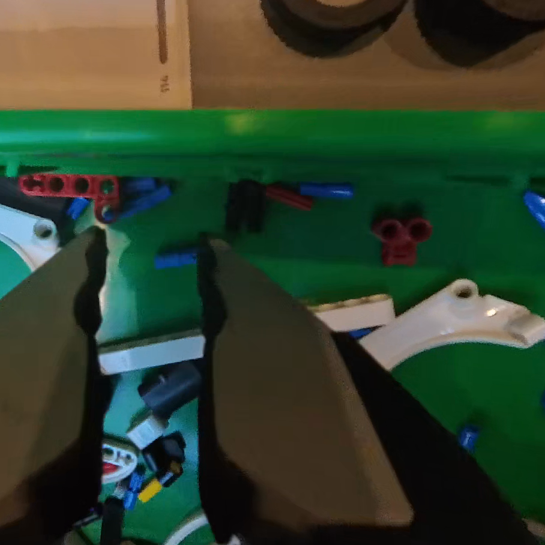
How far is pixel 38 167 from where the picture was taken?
84 mm

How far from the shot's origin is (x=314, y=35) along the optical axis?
0.481 feet

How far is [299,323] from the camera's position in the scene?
0.100 meters

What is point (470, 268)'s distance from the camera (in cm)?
17.5

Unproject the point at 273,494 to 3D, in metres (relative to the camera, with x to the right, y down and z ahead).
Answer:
(-0.001, 0.030, 0.067)

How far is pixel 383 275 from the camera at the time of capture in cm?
17.2

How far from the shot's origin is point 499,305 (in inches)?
6.78

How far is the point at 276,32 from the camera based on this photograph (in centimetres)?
15.0

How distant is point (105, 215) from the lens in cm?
14.8

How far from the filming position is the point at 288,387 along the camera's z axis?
8.5 cm
